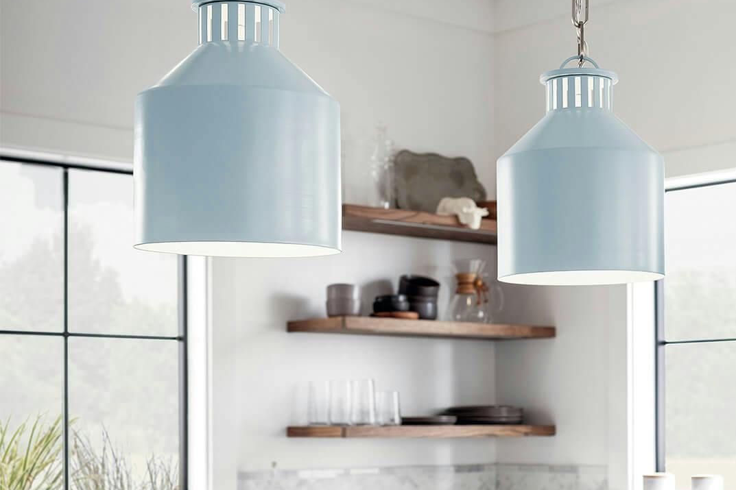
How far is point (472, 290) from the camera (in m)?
5.191
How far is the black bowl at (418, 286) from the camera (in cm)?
504.3
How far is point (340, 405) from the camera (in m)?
4.820
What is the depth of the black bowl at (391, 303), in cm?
491.4
